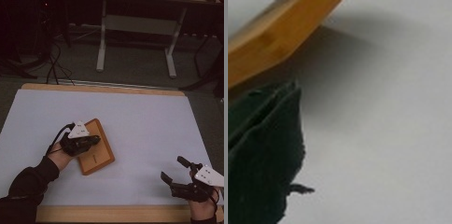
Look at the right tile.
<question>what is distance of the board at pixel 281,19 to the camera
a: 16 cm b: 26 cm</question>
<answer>b: 26 cm</answer>
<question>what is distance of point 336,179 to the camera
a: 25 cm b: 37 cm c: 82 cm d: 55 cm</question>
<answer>a: 25 cm</answer>
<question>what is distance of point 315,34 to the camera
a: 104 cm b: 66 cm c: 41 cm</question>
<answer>c: 41 cm</answer>
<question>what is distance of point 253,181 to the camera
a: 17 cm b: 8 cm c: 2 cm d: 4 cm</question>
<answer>b: 8 cm</answer>
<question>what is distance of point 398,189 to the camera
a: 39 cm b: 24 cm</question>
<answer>b: 24 cm</answer>
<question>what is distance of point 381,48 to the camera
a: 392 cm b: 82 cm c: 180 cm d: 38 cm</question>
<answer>d: 38 cm</answer>
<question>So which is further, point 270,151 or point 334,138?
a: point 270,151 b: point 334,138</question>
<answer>b: point 334,138</answer>
